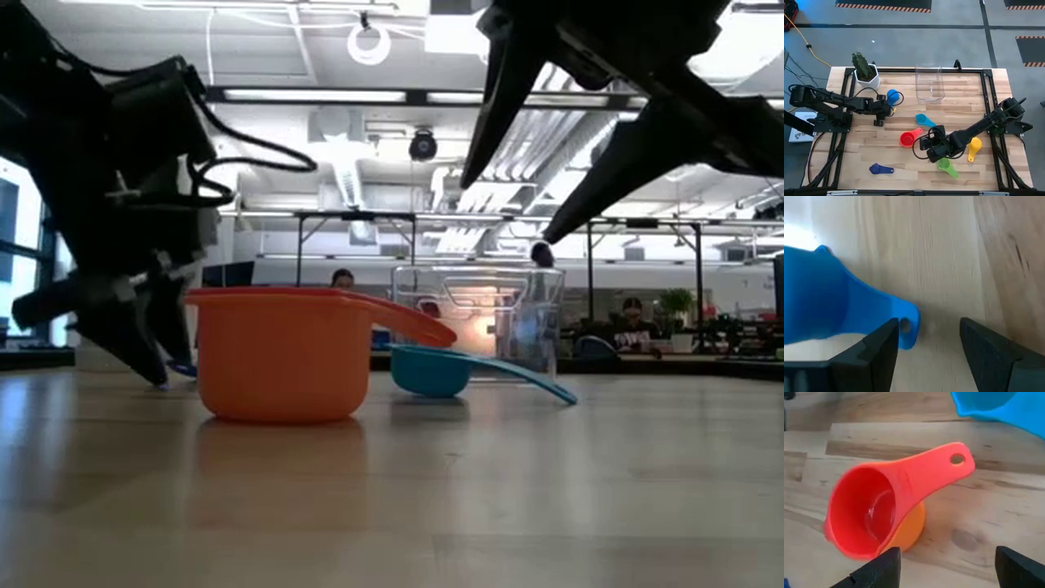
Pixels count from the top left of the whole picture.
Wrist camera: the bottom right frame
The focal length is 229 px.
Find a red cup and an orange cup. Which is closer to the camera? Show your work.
Red cup: pixel (875, 512), depth ≈ 23.7 cm
Orange cup: pixel (910, 527), depth ≈ 20.3 cm
Compare the depths: 20.3 < 23.7
Answer: orange cup
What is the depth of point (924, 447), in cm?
23.7
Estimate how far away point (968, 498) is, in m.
0.209
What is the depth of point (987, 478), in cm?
20.3
